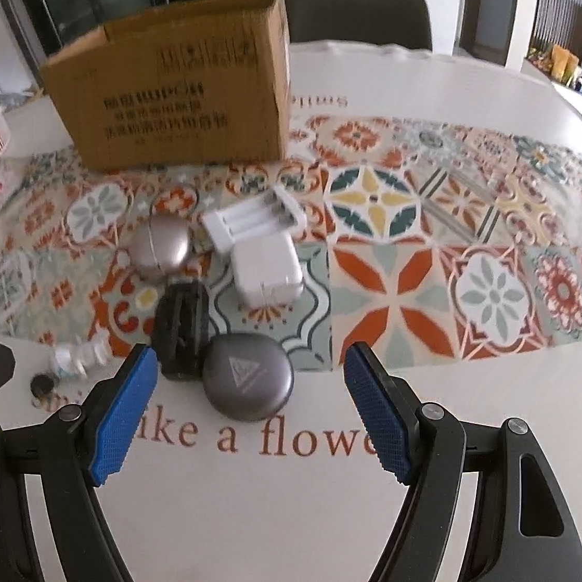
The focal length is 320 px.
A straight line from the white charger cube at (266, 263) to the cardboard box at (179, 82) would be seven inches long.
The cardboard box has a depth from the camera of nine inches.
